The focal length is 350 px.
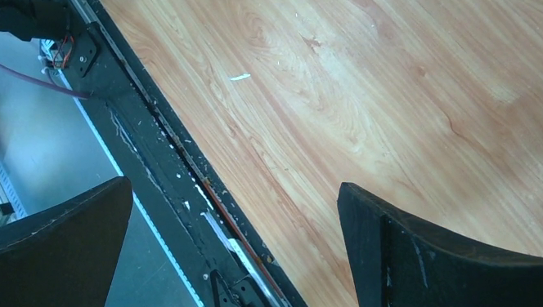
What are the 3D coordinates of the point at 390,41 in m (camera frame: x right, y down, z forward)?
(0.112, -0.107, 0.337)

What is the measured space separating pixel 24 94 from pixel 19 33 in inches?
9.07

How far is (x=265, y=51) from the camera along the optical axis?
0.401m

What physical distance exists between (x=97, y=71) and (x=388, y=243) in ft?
1.878

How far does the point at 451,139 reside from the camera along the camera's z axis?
0.326 m

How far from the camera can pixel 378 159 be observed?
1.183 feet

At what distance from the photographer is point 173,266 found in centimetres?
52.8

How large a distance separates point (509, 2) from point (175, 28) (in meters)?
0.366

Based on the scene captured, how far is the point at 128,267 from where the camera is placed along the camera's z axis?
584 millimetres

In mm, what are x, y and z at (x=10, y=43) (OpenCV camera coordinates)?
(-535, -225, 671)

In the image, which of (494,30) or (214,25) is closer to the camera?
(494,30)

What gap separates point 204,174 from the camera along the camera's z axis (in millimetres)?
483

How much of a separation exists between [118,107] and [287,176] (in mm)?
305

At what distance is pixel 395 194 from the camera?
14.09 inches

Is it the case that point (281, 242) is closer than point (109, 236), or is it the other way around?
point (109, 236)

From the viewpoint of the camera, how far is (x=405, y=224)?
9.5cm

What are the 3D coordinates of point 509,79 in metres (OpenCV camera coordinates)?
(0.195, -0.061, 0.298)

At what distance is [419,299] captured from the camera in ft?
0.266

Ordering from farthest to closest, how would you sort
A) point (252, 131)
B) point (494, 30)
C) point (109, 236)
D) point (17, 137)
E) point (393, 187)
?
point (17, 137)
point (252, 131)
point (393, 187)
point (494, 30)
point (109, 236)

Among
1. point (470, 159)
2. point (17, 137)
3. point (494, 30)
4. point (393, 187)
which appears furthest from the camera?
point (17, 137)

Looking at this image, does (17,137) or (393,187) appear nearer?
(393,187)

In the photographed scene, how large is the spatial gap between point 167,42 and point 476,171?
15.55 inches

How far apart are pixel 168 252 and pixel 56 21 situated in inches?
16.05
